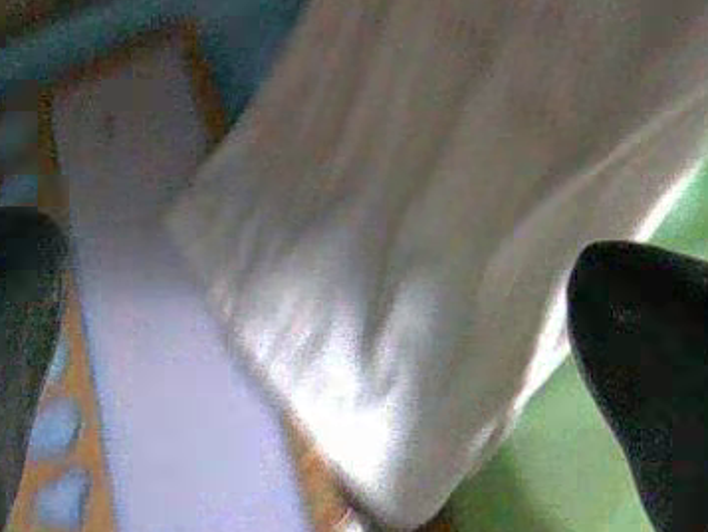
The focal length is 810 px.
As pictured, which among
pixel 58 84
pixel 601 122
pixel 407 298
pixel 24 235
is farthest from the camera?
pixel 58 84

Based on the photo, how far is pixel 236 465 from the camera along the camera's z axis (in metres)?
0.385

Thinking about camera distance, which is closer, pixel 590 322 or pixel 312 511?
pixel 590 322

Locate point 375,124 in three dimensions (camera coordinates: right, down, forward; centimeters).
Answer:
(0.9, -6.3, 35.8)

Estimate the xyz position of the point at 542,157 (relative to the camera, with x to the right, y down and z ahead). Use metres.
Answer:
(0.067, -0.039, 0.297)

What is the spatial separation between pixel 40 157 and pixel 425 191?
0.230m

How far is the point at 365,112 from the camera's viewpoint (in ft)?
1.180

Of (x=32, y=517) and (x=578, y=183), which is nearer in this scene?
(x=578, y=183)

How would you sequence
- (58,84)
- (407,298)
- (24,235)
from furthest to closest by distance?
(58,84) → (407,298) → (24,235)

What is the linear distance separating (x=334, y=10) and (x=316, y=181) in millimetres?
79

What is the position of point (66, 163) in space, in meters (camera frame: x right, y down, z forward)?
(-0.162, -0.057, 0.440)

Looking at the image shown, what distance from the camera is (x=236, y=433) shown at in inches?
15.34

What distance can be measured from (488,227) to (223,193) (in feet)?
0.480

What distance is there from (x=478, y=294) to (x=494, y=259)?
1.8cm

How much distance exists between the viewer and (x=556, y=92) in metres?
0.291

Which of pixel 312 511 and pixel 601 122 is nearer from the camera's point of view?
pixel 601 122

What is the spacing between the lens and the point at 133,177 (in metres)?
0.433

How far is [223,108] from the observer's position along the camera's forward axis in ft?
1.424

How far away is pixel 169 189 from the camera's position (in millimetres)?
426

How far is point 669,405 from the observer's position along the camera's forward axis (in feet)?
0.287

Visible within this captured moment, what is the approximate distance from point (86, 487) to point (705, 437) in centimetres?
36.2

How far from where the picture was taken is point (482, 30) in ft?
1.023

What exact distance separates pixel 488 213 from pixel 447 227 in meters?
0.023
